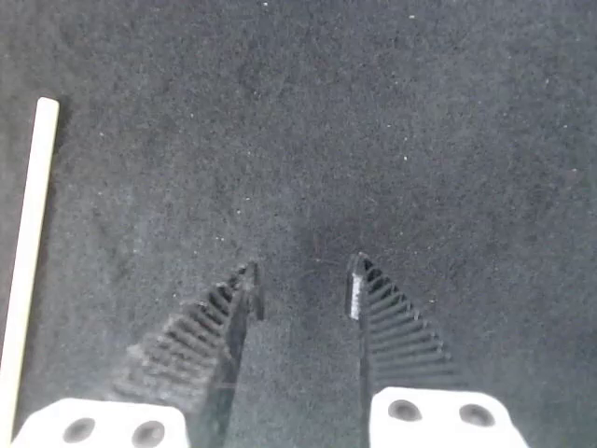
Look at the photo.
Prompt: From the viewpoint of this shot, is the single chopstick at pixel (28, 242) under 71 mm away? Answer yes or no.
Response: No

Prompt: Checking: how far is pixel (113, 266) from my camera right now?
Response: Approx. 144 mm

Prompt: Pixel (512, 98) closer than 300 mm to the lens? Answer yes or no.
Response: Yes

Prompt: What's the depth to pixel (322, 145)?
Response: Approx. 137 mm

